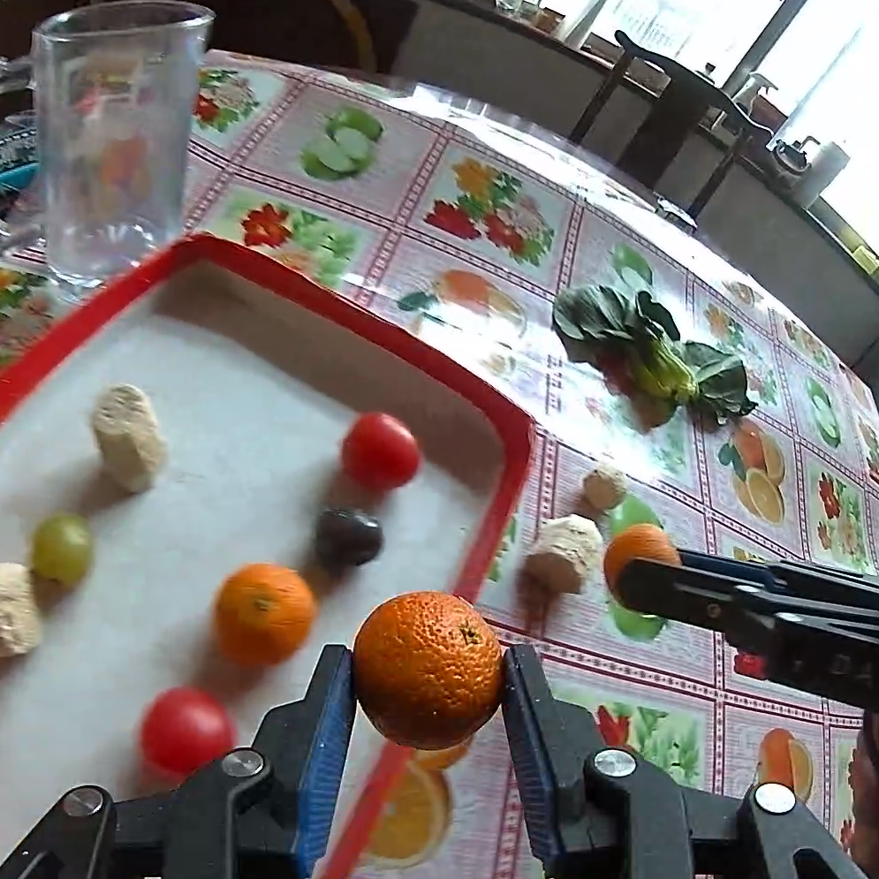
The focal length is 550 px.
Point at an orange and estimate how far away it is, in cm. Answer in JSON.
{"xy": [426, 655], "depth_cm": 10.7}
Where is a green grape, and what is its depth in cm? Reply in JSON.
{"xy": [63, 543], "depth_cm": 15.6}
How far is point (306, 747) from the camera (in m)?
0.078
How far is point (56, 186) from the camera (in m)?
0.168
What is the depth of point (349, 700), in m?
0.106
